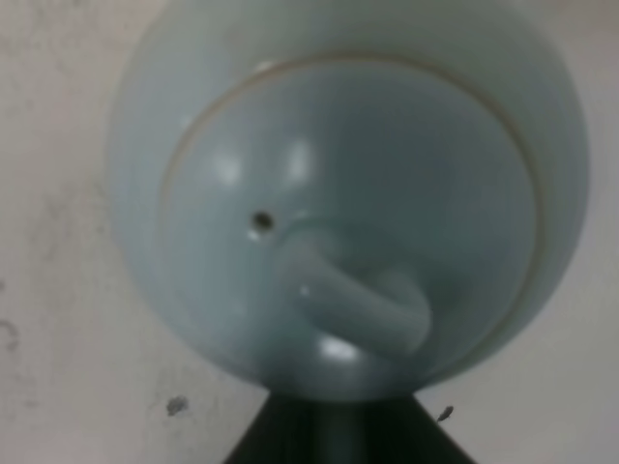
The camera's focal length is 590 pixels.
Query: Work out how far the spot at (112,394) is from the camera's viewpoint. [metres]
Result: Close to 0.230 metres.
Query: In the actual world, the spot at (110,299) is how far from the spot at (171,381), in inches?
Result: It comes to 1.9 inches.
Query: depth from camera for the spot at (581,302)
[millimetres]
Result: 313 millimetres from the camera.
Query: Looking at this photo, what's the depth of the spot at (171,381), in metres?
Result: Depth: 0.238 metres.
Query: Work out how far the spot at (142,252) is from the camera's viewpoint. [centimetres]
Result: About 19.8 centimetres from the camera.
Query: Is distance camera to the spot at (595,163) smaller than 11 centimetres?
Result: no
